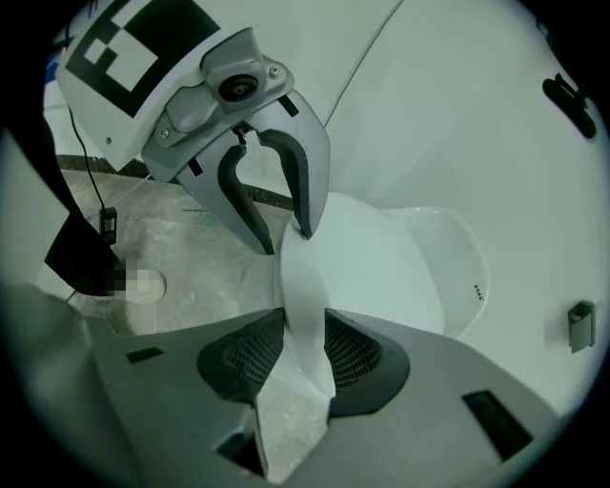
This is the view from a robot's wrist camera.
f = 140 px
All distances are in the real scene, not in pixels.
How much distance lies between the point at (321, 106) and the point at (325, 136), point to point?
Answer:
492 mm
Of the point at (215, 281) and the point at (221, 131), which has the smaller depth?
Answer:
the point at (221, 131)
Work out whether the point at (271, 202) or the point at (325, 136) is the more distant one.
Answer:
the point at (271, 202)
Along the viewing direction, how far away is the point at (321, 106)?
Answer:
387 mm
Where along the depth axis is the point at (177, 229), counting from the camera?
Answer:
403 mm
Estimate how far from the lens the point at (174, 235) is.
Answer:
390 mm
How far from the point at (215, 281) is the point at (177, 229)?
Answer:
227 mm
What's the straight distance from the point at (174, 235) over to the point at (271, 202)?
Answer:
445 mm
